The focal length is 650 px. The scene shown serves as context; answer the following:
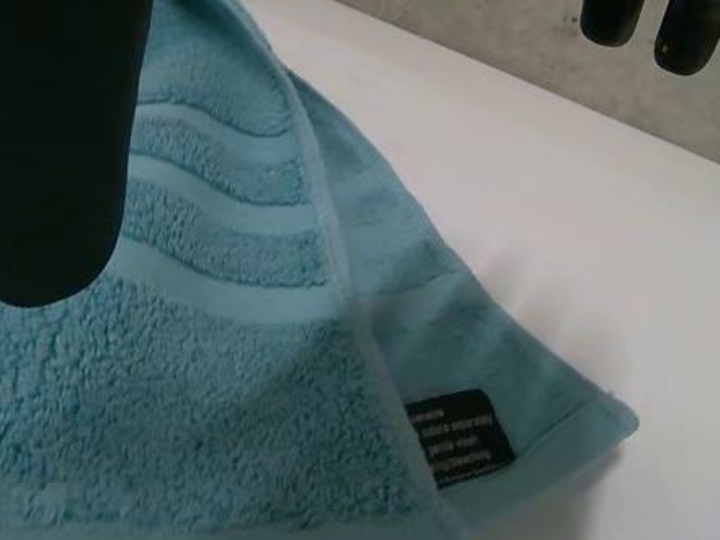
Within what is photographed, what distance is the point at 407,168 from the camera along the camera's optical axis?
0.49 m

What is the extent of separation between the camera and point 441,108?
571mm

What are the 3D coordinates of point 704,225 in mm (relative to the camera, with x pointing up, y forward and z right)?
(36, 518, 290)

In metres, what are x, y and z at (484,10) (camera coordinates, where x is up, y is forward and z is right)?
(0.281, 0.668, 0.134)

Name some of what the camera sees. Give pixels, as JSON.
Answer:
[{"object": "black label", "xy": [459, 438]}]

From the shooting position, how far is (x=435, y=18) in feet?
2.29

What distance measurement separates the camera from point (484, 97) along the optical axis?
611mm

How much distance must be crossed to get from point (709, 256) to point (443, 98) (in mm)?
267

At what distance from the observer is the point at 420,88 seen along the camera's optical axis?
1.943ft

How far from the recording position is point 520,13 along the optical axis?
2.138 feet

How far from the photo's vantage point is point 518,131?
57.1 cm

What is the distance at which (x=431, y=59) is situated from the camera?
25.97 inches
